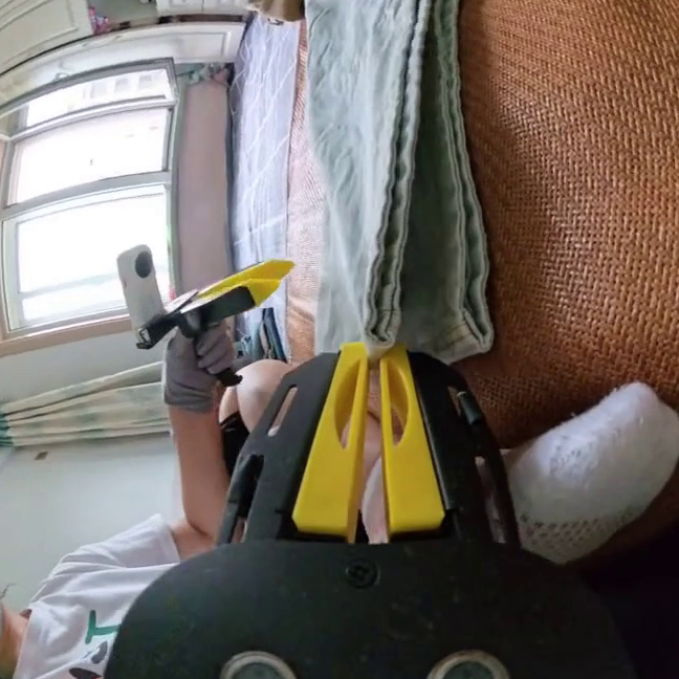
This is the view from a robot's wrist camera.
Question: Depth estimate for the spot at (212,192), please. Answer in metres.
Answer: 1.557 metres.

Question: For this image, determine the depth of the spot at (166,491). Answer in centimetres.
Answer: 113.3 centimetres.

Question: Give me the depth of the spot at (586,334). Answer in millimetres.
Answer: 87 millimetres.

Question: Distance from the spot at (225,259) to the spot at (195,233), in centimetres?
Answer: 24.3 centimetres.

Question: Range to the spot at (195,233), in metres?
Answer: 1.583 metres.

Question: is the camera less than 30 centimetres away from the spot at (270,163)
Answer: No.

